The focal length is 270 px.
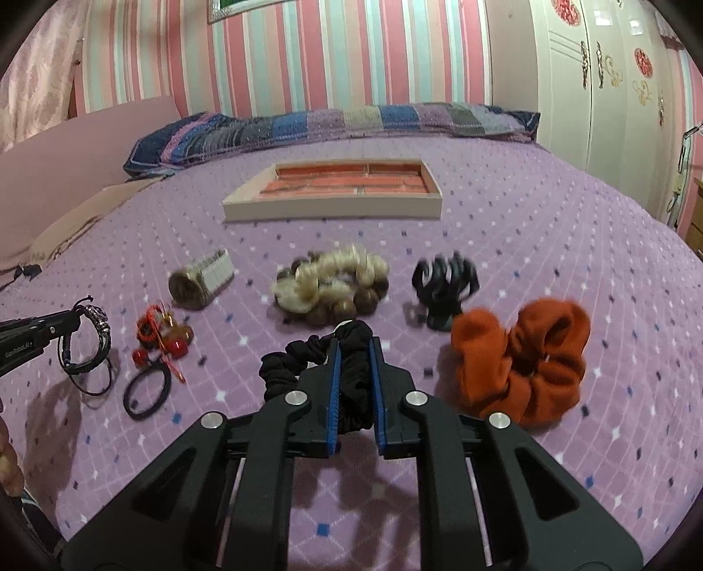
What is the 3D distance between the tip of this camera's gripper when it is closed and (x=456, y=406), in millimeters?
71

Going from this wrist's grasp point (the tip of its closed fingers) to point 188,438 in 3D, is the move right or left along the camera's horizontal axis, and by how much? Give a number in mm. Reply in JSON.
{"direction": "left", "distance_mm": 43}

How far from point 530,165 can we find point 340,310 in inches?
30.63

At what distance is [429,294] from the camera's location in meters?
0.19

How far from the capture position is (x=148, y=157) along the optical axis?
1.10 meters

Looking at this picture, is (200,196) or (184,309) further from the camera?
(200,196)

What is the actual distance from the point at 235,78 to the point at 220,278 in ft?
6.27

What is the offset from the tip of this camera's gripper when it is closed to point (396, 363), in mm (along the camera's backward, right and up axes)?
(-40, 29, -18)

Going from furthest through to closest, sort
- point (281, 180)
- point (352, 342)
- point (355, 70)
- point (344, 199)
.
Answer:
1. point (355, 70)
2. point (281, 180)
3. point (344, 199)
4. point (352, 342)

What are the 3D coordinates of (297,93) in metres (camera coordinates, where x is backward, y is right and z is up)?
(-1.461, -0.347, 1.228)

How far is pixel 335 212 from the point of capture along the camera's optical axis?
370mm

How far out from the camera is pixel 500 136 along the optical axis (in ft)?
3.32

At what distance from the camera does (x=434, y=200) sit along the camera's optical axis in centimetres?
34.1

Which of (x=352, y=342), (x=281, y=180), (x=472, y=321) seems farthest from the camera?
(x=281, y=180)

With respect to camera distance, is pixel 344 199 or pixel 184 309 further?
pixel 344 199

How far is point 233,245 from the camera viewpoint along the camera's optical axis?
33.1 centimetres

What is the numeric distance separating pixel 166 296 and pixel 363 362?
0.811ft

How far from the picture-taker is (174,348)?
0.577ft

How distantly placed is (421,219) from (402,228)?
4.1 centimetres

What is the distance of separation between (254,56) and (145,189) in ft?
4.03

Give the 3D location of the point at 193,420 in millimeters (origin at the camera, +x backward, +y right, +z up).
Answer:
(-136, -101, -90)

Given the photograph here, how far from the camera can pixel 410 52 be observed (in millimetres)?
1249

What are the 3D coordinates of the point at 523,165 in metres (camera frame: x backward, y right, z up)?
(-0.618, 0.501, 0.331)

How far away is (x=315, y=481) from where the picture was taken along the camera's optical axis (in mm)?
111

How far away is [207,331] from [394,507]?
0.624 feet

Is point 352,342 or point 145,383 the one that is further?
point 145,383

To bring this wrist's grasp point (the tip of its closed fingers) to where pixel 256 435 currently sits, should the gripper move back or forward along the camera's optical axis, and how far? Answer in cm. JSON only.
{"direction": "back", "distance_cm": 7.2}
